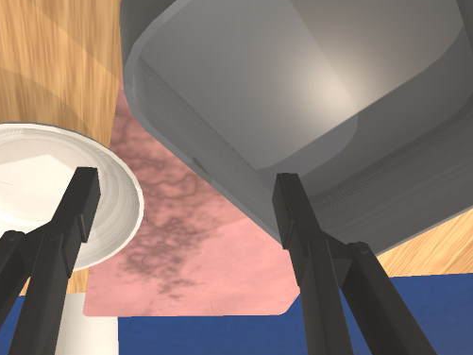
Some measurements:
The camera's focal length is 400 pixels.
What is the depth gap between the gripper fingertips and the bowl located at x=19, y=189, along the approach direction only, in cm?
6.8cm.
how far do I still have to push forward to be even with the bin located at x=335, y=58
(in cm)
9.7cm.
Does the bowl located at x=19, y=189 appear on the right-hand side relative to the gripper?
No.
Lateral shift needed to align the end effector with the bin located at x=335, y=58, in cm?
Right: 9.0cm.
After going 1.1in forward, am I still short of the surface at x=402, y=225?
Yes.
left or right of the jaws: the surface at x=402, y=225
Right.
